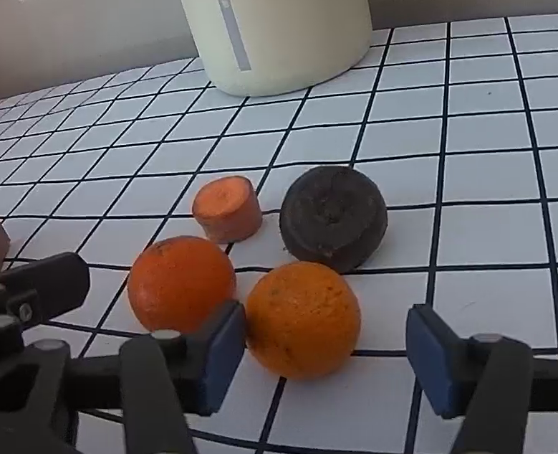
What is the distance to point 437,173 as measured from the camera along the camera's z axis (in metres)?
0.245

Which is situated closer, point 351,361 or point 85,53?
point 351,361

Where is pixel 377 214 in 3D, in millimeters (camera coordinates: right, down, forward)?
(37, -5, 203)

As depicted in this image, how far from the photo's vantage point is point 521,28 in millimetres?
350

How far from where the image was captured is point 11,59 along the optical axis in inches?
23.43

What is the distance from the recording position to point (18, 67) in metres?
0.600

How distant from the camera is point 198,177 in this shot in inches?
11.98

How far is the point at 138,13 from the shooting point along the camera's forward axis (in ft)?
1.656

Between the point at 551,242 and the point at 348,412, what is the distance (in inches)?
4.03

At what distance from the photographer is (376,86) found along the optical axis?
1.089ft

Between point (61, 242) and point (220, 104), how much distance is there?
15.4cm

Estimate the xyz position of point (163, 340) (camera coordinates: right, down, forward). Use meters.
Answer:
(-0.023, 0.022, 0.102)

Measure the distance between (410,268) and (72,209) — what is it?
21.5cm

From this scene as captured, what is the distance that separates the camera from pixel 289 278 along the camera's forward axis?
0.490ft

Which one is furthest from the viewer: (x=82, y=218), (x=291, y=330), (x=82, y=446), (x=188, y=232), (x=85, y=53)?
(x=85, y=53)

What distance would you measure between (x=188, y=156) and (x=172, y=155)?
0.014 meters

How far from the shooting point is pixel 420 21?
42.4cm

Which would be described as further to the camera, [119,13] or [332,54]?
[119,13]

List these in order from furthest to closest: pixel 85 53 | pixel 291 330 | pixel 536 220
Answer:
pixel 85 53
pixel 536 220
pixel 291 330

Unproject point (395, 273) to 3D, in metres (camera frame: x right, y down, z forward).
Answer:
(0.045, 0.018, 0.203)

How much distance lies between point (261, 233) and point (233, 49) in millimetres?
152

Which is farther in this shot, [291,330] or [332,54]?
[332,54]

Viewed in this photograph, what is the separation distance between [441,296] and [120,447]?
12.8 centimetres
